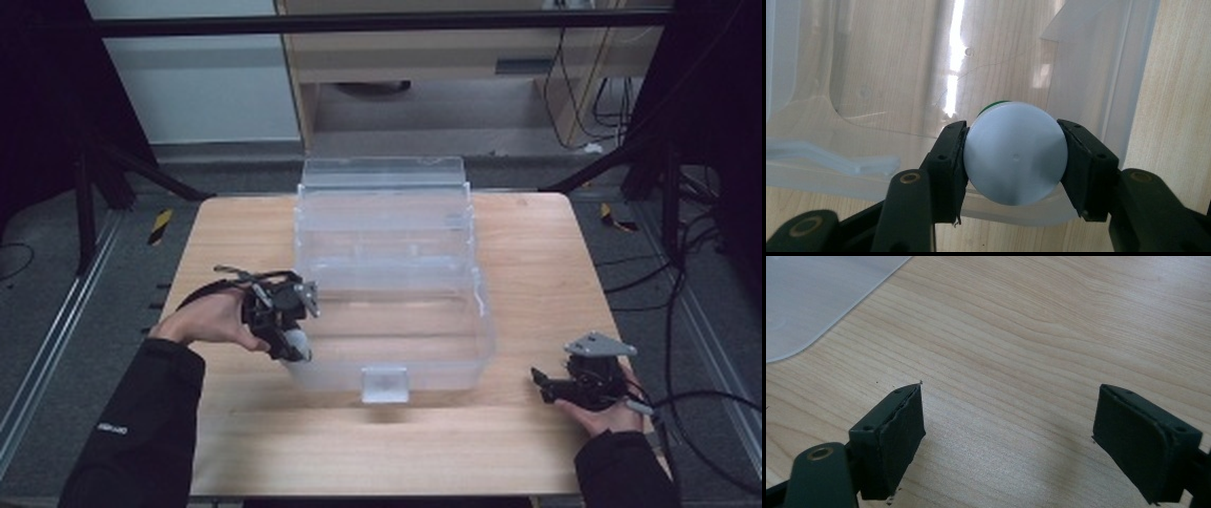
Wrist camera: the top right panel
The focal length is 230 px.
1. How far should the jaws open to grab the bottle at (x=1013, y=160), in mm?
40 millimeters.
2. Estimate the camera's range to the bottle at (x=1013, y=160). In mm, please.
86 millimeters.
